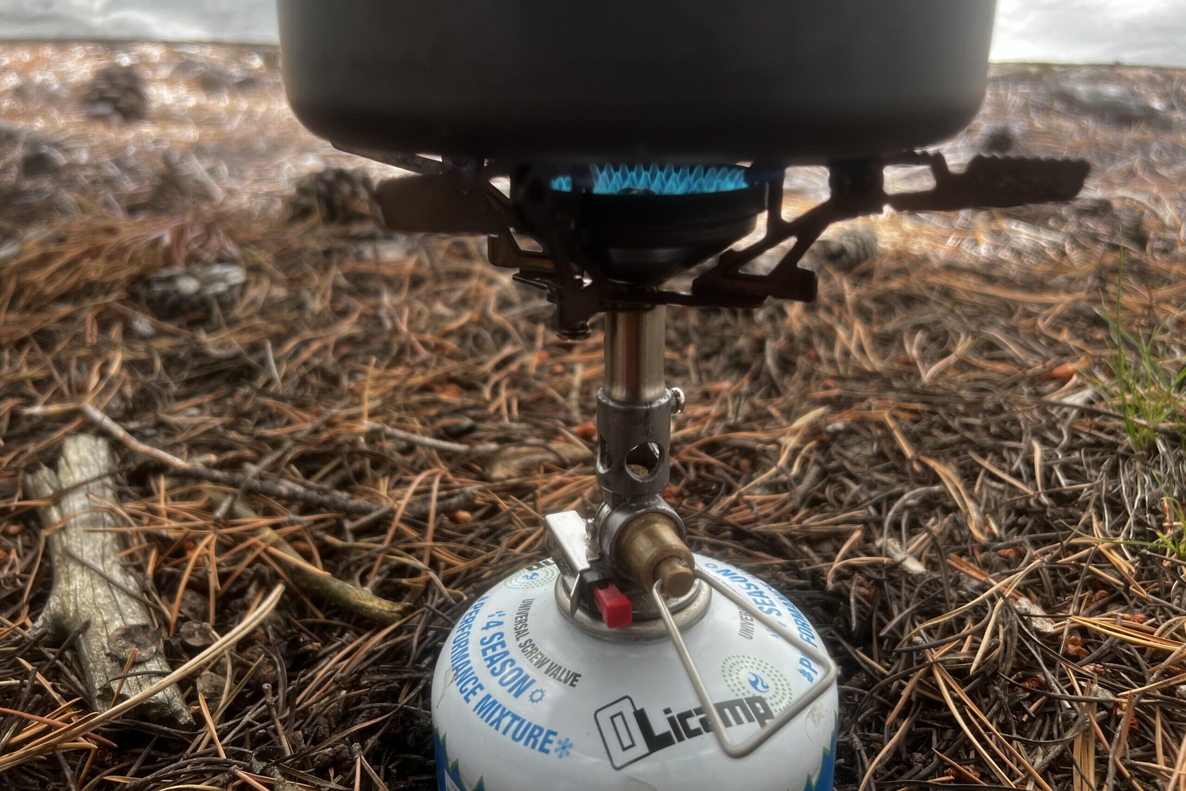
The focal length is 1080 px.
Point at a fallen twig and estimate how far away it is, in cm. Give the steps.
Location: (318, 580)
Endpoints: (209, 492), (394, 622)
Size in pixels = √((394 - 209)² + (622 - 492)²) = 226 px
Actual size ≈ 7.7 cm
Depth = focal length · actual size / size in pixels = 1080 · 7.7 / 226 = 36.8 cm
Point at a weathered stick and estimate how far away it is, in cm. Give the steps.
Location: (97, 582)
Endpoints: (64, 442), (149, 717)
Size in pixels = √((149 - 64)² + (717 - 442)²) = 288 px
Actual size ≈ 9.5 cm
Depth = focal length · actual size / size in pixels = 1080 · 9.5 / 288 = 35.6 cm
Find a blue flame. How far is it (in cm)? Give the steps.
Location: (659, 178)
Endpoints: (551, 181), (744, 178)
Size in pixels = √((744 - 551)² + (181 - 178)²) = 193 px
Actual size ≈ 4.3 cm
Depth = focal length · actual size / size in pixels = 1080 · 4.3 / 193 = 24.1 cm
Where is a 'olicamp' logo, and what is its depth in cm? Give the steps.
Location: (667, 726)
Endpoints: (602, 735), (769, 709)
Size in pixels = √((769 - 602)² + (735 - 709)²) = 169 px
Actual size ≈ 4.2 cm
Depth = focal length · actual size / size in pixels = 1080 · 4.2 / 169 = 26.8 cm
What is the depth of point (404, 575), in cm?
39.5
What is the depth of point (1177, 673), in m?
0.315
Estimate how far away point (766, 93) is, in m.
0.196
